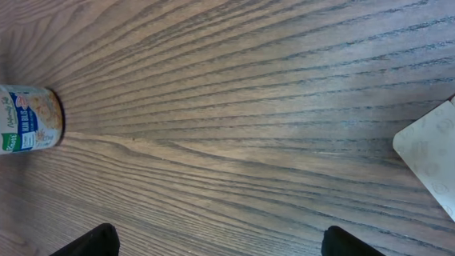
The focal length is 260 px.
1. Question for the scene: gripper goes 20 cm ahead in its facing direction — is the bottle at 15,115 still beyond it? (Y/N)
N.
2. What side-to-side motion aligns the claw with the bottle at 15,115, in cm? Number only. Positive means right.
-19.0
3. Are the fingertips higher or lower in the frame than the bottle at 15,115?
Lower.
